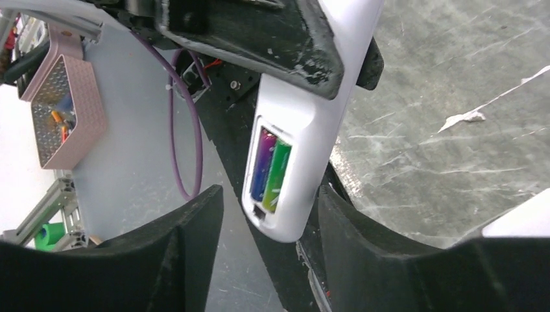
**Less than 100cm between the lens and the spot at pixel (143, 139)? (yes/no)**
yes

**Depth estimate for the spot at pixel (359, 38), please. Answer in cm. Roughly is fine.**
Somewhere near 10cm.

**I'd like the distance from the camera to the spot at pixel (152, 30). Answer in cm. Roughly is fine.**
The spot at pixel (152, 30) sits about 27cm away.

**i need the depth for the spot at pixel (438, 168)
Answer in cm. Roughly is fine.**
Somewhere near 24cm.

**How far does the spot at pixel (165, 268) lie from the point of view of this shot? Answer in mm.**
That's 76mm.

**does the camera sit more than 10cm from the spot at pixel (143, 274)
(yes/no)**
no

